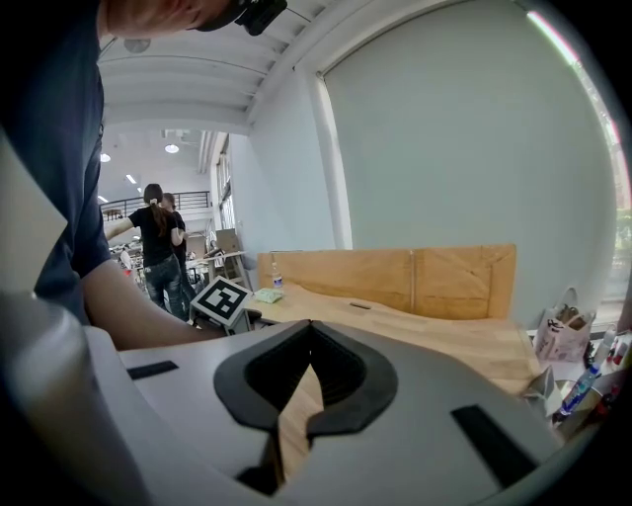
range to the surface at (193, 170) (inches) = 206.4
the surface at (317, 311) observed depth (inches) = 28.5
the surface at (214, 204) depth estimate (inches) = 207.5
